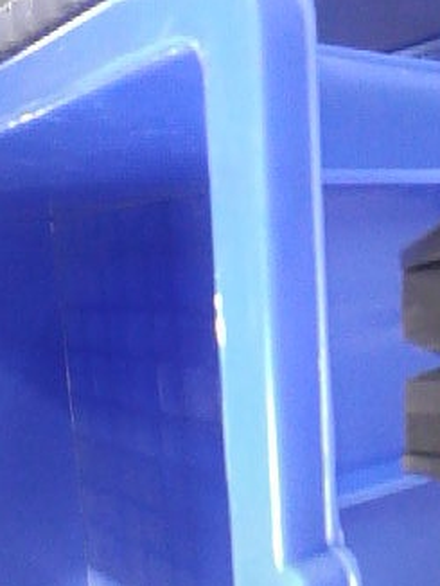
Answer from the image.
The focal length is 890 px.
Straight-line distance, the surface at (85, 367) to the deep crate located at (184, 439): 5 inches.
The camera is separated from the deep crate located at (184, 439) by 20 inches.
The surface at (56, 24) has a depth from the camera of 25 inches.
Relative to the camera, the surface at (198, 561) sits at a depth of 20 inches.
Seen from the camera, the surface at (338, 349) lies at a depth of 7 inches.
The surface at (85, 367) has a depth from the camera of 24 inches.
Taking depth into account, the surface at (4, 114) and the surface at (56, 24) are 16 inches apart.
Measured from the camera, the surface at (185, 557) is 21 inches away.
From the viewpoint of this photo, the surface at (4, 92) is 10 inches away.
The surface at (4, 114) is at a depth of 10 inches.
